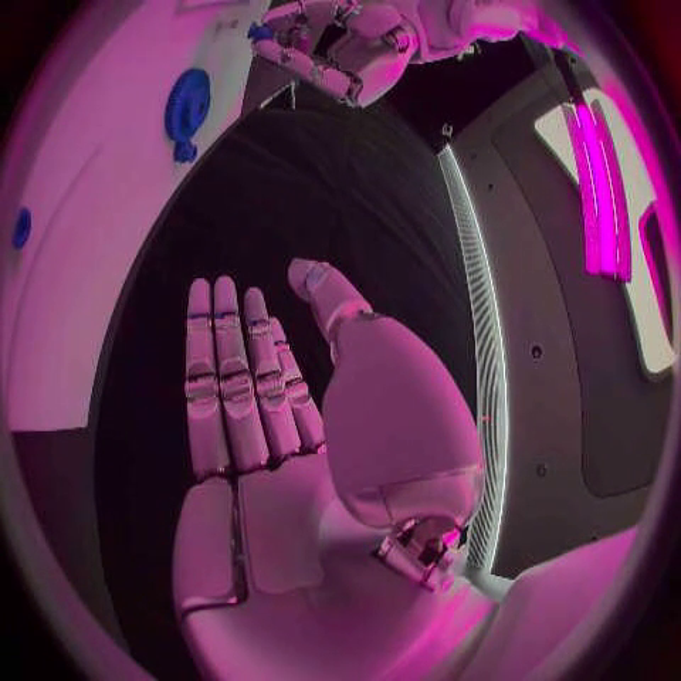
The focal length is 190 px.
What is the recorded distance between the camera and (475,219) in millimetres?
1695

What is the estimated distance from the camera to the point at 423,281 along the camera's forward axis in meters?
1.102

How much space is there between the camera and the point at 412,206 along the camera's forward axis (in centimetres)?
122.8

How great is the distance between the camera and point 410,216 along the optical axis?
117.8 cm

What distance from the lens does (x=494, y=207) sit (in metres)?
1.463

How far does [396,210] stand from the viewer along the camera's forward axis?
1088 millimetres

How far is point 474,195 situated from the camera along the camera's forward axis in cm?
169.8

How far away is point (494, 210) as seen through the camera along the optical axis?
1.467 m

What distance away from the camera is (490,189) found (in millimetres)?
1494
